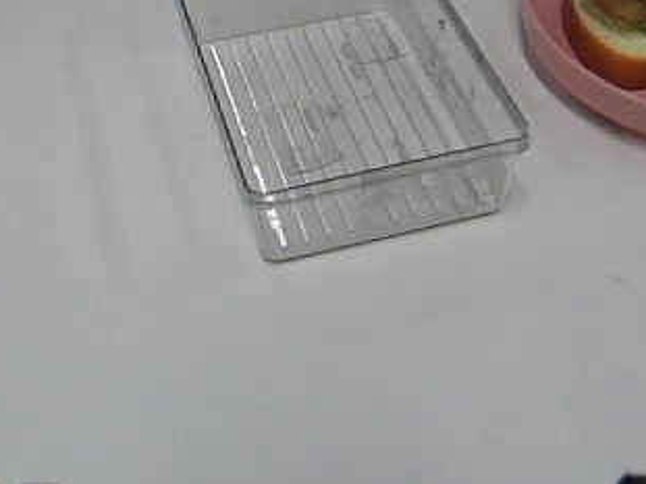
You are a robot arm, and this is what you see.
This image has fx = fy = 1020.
Q1. Find the real distance, not the image one, between the point at (464, 279) and the point at (499, 11). [m] Roughly is fine. Just the number.
A1. 0.21

Q2. If I'm looking through this camera, how far away is the point at (499, 11) (m)? Roughly is fine. Just the number.
A2. 0.60

Q3. Camera distance of the point at (632, 287) (m)? Roughly is fine. Just the number.
A3. 0.46

Q4. If you stretched a string from the point at (374, 187) straight to the point at (88, 377), how long would it be (m)? Roughly is fine. Just the number.
A4. 0.15

Q5. Camera distance of the point at (374, 187) (m)? Roughly is fine. Just the number.
A5. 0.45

Q6. What distance separates the point at (464, 279) from the camera (m)? Roughly is fine. Just the number.
A6. 0.47

Q7. distance from the point at (632, 287) to the point at (239, 225) (m)? Roughly is fine. Just the number.
A7. 0.18

Q8. Which has the lower depth value, the point at (88, 377) or the point at (289, 146)?
A8. point at (88, 377)

